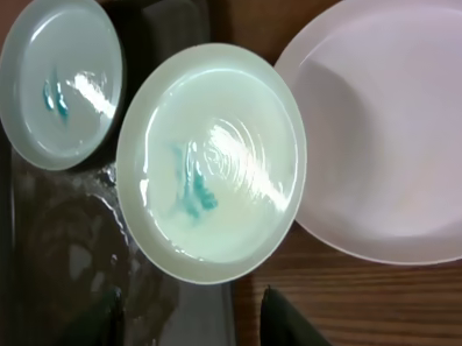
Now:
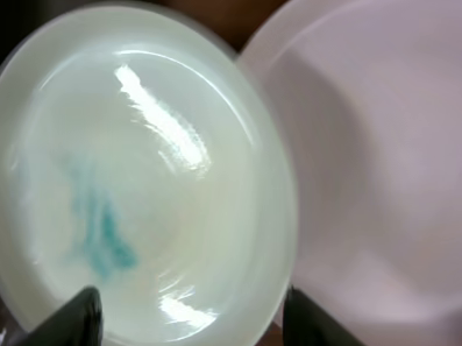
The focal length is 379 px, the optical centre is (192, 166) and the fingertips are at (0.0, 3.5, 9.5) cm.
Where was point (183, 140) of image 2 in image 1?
[243, 121]
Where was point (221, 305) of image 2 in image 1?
[273, 223]
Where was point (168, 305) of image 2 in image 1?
[237, 230]
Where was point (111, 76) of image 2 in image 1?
[199, 88]
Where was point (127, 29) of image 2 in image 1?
[209, 58]
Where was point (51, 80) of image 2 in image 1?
[163, 98]
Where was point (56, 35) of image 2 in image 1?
[167, 69]
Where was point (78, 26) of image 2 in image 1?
[179, 61]
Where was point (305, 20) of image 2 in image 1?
[316, 39]
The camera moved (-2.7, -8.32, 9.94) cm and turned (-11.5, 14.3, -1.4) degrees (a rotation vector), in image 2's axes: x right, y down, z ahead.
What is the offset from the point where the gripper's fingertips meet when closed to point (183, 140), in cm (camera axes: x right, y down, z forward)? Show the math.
Same point in image 1: (243, 121)
Lens distortion: small
With the camera's turn undone = (243, 121) rotated by (11.5, -14.3, 1.4) degrees = (150, 41)
Disparity in y = 41 - 140 = -99 px
Pixels from centre = 41 - 166 = -125 px
Depth = (focal length × move down - pixels from centre × move ahead) / disparity = (379 × (-8.32) - (-125) × 9.94) / (-99) = (-3153.28 - (-1242.5)) / (-99) = -1910.78 / (-99) = 19.3 cm
Right of the camera = (x - centre x) × depth / focal length = (183 - 192) × 19.3 / 379 = -0.5 cm
Down from the camera = (y - centre y) × depth / focal length = (140 - 166) × 19.3 / 379 = -1.3 cm
Offset = (right, down, depth) - fingertips = (-0.5, -1.3, 19.3) - (0.0, 3.5, 9.5) = (-0.5, -4.8, 9.8) cm
Is that point where the fingertips would close? no
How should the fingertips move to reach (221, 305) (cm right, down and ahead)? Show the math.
Same point in image 1: (273, 223)
Lens distortion: small
With the camera's turn undone = (273, 223) rotated by (11.5, -14.3, 1.4) degrees = (176, 146)
Disparity in y = 146 - 305 = -159 px
Pixels from centre = 146 - 166 = -20 px
Depth = (focal length × move down - pixels from centre × move ahead) / disparity = (379 × (-8.32) - (-20) × 9.94) / (-159) = (-3153.28 - (-198.8)) / (-159) = -2954.48 / (-159) = 18.6 cm
Right of the camera = (x - centre x) × depth / focal length = (221 - 192) × 18.6 / 379 = 1.4 cm
Down from the camera = (y - centre y) × depth / focal length = (305 - 166) × 18.6 / 379 = 6.8 cm
Offset = (right, down, depth) - fingertips = (1.4, 6.8, 18.6) - (0.0, 3.5, 9.5) = (1.4, 3.3, 9.1) cm
Is that point where the fingertips would close? no
